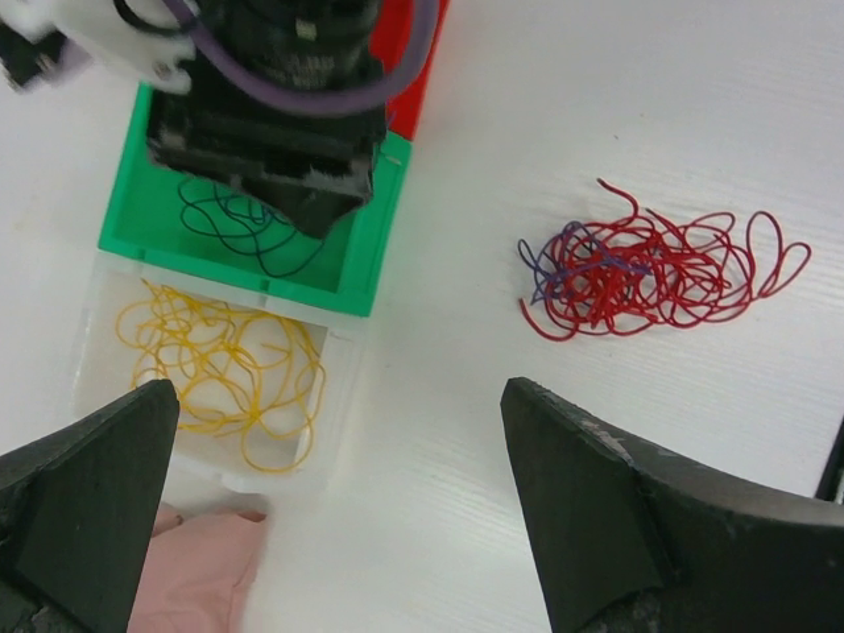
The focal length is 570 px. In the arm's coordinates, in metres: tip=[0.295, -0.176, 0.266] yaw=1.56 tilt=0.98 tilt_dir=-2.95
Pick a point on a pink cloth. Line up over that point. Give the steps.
Pink cloth: pixel (202, 557)
Spot straight below the gripper: (447, 369)
Offset right in the image ≈ -0.163 m
Offset up in the image ≈ -0.126 m
Image right, in the arm's axes = (cos(yaw), sin(yaw)) = (cos(1.56), sin(1.56)) = (0.011, 1.000)
Image up, in the arm's axes = (-sin(yaw), cos(yaw)) = (-1.000, 0.011)
Move = offset right * image right + offset up * image up = -0.163 * (0.011, 1.000) + (-0.126) * (-1.000, 0.011) = (0.124, -0.164) m
Target = tip + move = (0.295, -0.176) + (0.124, -0.164) = (0.419, -0.340) m
Distance to move = sqrt(0.124^2 + (-0.164)^2) = 0.206 m
Lined up before moving (within 0.02 m)? 0.206 >= 0.02, so no
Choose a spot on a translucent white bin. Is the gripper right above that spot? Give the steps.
Translucent white bin: pixel (206, 454)
Spot straight below the gripper: (447, 369)
Offset right in the image ≈ -0.143 m
Offset up in the image ≈ -0.051 m
Image right, in the arm's axes = (cos(yaw), sin(yaw)) = (cos(1.56), sin(1.56)) = (0.011, 1.000)
Image up, in the arm's axes = (-sin(yaw), cos(yaw)) = (-1.000, 0.011)
Move = offset right * image right + offset up * image up = -0.143 * (0.011, 1.000) + (-0.051) * (-1.000, 0.011) = (0.049, -0.144) m
Target = tip + move = (0.295, -0.176) + (0.049, -0.144) = (0.344, -0.320) m
Distance to move = sqrt(0.049^2 + (-0.144)^2) = 0.152 m
Lined up (within 0.02 m)? 0.152 >= 0.02, so no
